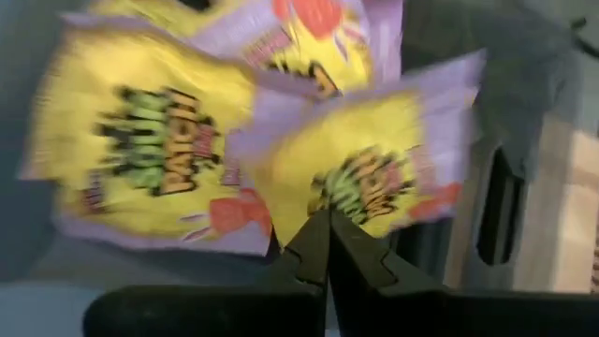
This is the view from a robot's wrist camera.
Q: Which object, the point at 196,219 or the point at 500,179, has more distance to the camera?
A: point at 500,179
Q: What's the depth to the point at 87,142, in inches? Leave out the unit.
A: 4.0
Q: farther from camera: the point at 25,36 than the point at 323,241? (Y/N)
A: Y
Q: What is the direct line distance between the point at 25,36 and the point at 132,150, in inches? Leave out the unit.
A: 3.0
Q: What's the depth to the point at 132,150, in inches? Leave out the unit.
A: 4.1
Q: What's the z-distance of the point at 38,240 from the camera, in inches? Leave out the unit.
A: 4.8
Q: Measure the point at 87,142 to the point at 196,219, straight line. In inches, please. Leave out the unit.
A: 1.8
